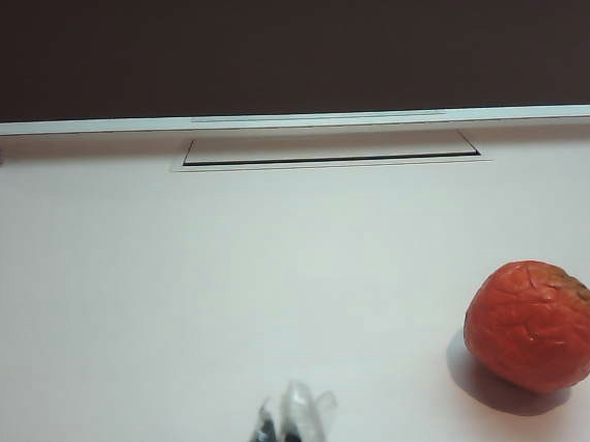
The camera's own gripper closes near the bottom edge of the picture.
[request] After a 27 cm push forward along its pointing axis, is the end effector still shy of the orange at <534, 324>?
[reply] no
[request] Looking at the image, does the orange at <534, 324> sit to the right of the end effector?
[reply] yes
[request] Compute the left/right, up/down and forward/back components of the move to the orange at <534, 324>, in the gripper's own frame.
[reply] 11.7 cm right, 7.2 cm down and 13.1 cm forward
